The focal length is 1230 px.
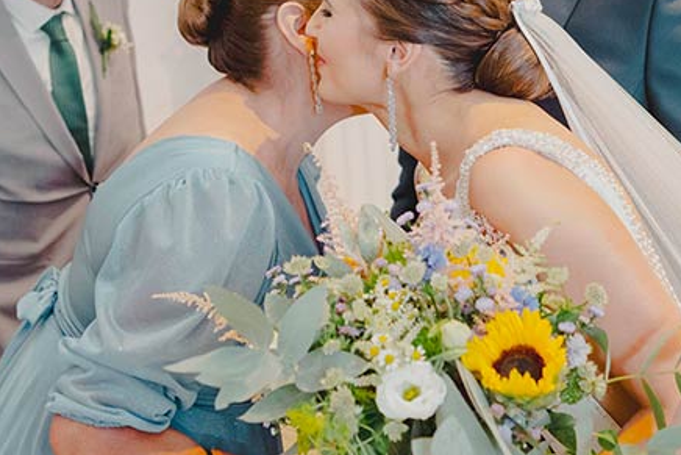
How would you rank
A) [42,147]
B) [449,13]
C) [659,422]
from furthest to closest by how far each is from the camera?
[42,147]
[449,13]
[659,422]

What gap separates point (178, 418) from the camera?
1.70 metres

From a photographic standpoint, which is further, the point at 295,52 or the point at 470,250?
the point at 295,52

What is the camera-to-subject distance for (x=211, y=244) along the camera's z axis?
1552 mm

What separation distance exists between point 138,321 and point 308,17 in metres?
0.47

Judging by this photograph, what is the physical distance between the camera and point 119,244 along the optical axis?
1567 millimetres

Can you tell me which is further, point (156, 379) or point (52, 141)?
point (52, 141)

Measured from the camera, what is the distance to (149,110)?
11.5 ft

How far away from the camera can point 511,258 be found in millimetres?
1242

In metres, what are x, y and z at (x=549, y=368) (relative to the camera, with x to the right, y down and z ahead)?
(0.20, 0.13, 1.19)

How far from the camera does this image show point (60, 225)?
9.39 feet

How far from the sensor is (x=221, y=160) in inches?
62.0

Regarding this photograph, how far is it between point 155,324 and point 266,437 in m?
0.32

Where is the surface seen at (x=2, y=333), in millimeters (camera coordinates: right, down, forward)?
(-787, 245, 2884)

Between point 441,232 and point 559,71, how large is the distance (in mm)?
460

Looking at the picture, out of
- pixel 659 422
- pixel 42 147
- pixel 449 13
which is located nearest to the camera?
pixel 659 422

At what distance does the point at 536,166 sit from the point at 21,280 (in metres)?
1.73

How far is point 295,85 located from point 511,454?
0.71 m

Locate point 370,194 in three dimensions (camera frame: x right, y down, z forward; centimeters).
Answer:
(9, -10, 368)

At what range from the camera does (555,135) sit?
1516mm

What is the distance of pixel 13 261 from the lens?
112 inches

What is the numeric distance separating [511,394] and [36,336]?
3.06ft
